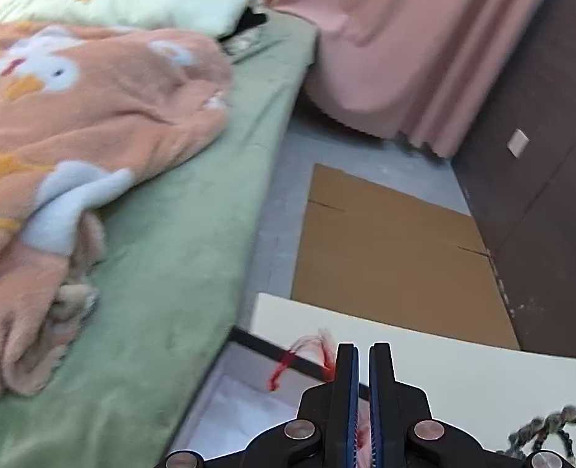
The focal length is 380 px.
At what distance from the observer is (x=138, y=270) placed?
0.977 feet

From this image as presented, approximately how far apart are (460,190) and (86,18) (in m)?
1.536

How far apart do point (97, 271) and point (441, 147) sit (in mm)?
1641

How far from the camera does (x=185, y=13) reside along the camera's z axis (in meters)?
0.628

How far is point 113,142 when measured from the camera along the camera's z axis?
0.340 metres

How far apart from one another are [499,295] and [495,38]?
3.413 feet

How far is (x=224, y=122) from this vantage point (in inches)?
19.17

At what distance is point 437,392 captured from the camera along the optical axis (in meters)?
0.277

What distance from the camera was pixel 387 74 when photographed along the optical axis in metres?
1.363

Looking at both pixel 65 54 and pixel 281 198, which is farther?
pixel 281 198

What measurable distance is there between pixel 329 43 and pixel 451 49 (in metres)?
0.497

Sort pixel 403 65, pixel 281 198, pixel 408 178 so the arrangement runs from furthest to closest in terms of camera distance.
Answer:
pixel 408 178
pixel 403 65
pixel 281 198

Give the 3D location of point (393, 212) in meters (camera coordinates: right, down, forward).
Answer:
(0.363, -0.074, 1.277)

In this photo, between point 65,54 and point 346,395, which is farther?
point 65,54

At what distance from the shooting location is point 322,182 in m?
1.296

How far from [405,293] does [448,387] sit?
0.742m

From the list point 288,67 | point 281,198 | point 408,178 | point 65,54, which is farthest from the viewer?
point 408,178

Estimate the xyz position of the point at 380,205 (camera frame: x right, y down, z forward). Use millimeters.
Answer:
(316, -99, 1282)

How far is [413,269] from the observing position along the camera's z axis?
42.63 inches

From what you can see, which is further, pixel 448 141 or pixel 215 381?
pixel 448 141

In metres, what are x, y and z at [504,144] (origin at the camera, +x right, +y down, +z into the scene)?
(0.831, -0.365, 1.289)

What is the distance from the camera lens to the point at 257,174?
46.3cm

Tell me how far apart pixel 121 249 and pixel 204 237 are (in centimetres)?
7.9
